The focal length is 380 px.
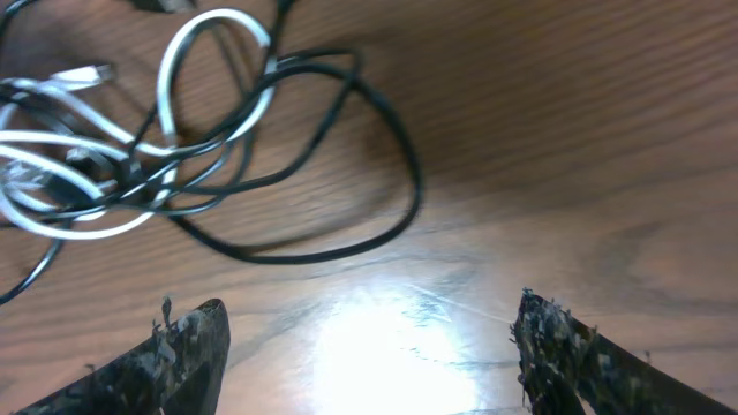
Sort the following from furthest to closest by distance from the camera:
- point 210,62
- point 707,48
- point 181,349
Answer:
point 210,62 → point 707,48 → point 181,349

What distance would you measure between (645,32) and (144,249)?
0.846ft

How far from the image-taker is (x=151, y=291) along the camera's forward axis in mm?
202

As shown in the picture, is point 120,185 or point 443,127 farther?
point 120,185

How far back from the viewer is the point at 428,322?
17.8 centimetres

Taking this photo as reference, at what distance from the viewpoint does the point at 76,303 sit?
0.21 m

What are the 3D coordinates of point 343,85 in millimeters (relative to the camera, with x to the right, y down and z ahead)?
(-11, -56, 176)

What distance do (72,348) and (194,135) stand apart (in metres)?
0.15

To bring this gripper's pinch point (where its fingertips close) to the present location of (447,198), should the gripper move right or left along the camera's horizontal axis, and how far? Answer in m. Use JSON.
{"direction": "right", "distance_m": 0.038}

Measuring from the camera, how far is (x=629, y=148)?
0.16 m

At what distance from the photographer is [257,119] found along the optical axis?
0.18 m

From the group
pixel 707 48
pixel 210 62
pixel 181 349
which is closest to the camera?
pixel 181 349

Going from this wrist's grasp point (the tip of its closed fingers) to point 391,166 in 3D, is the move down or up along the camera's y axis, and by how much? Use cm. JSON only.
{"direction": "up", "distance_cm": 5.3}

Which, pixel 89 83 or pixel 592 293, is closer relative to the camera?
pixel 592 293

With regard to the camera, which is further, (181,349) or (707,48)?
(707,48)

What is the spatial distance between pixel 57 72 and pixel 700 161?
31.5 centimetres

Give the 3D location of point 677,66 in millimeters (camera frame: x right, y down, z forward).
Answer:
(128, -57, 152)

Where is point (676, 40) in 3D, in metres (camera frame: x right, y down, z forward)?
(0.127, -0.067, 0.152)

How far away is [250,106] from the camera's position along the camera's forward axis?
0.599 ft

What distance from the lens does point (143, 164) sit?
0.20 meters

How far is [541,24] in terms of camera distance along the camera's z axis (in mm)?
159

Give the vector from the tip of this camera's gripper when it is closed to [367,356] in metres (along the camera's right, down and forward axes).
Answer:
(0.001, 0.040, 0.090)

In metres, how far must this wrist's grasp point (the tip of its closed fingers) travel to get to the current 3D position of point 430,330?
0.09

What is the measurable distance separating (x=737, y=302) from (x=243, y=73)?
0.24 metres

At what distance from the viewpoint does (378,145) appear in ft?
0.57

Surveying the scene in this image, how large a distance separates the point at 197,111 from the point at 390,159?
0.10m

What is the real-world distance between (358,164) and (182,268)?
0.358ft
